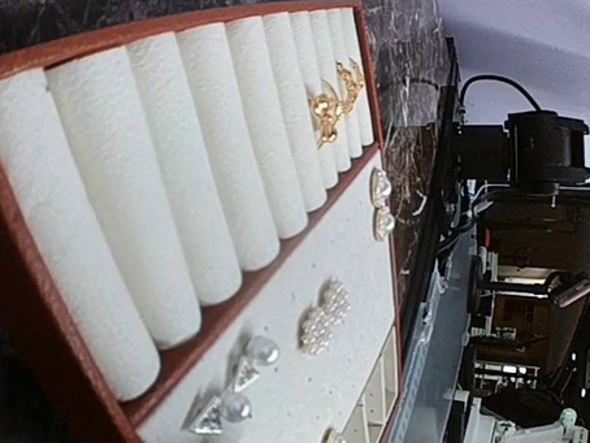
Looking at pixel <308, 200> and pixel <213, 252>, the one further back is pixel <308, 200>.
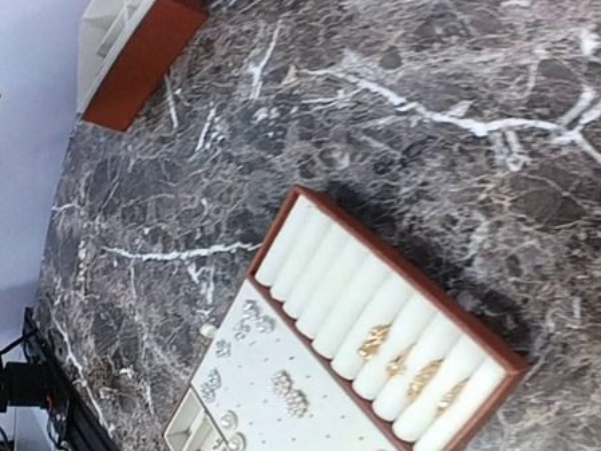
Looking at pixel <209, 225> and pixel <561, 272>, the one further back is pixel <209, 225>.
